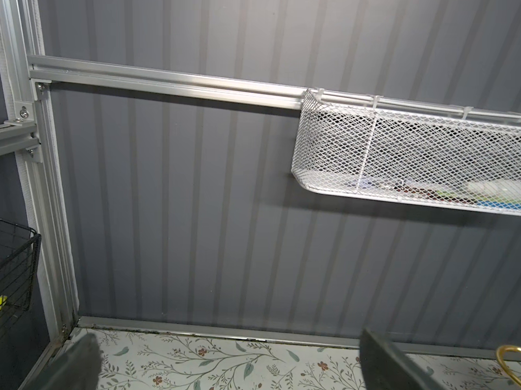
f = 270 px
On which side, left or right, of the fingers is the white basket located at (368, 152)?
=> Right, I think.
Forward distance along the tool axis, fingertips to the white basket? A rough figure will do.
=> Looks like 25 centimetres.
